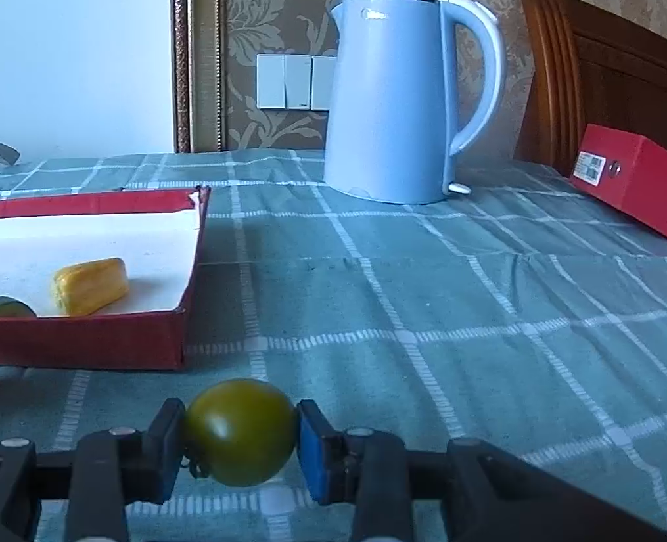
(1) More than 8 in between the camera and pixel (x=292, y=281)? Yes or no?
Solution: Yes.
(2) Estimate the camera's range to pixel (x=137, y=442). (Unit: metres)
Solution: About 0.090 m.
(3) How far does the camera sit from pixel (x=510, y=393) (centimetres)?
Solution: About 24.5 cm.
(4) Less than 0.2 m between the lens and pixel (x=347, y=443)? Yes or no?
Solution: Yes.
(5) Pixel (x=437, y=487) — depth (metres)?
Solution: About 0.087 m.
